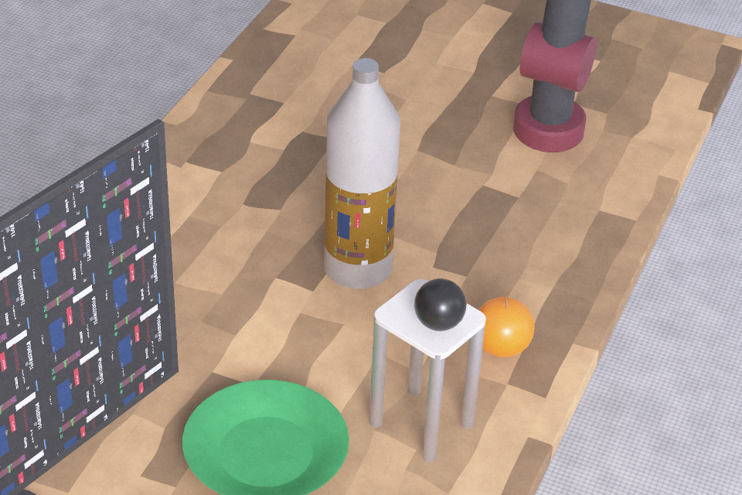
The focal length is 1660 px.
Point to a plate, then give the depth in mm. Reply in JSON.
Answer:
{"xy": [265, 439], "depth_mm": 1897}

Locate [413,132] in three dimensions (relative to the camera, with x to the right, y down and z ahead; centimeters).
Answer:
(6.0, -16.3, 235.6)

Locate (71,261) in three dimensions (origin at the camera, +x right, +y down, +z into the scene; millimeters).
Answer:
(-285, 13, 1580)

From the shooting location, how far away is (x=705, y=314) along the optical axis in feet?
9.898

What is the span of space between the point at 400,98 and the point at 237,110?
0.782 feet

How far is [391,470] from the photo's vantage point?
1874 mm

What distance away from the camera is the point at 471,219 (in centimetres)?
221.4

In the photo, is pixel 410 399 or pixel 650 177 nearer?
pixel 410 399

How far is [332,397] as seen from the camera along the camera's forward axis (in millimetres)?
1957

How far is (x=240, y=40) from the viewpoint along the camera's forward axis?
8.255ft

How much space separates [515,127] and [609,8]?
1.250ft

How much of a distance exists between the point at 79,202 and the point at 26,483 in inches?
12.72

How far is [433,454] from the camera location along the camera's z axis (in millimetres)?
1878

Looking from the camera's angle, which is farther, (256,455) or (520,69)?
(520,69)

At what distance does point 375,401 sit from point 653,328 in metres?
1.199

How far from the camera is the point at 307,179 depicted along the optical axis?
89.27 inches

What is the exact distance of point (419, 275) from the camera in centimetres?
212.5
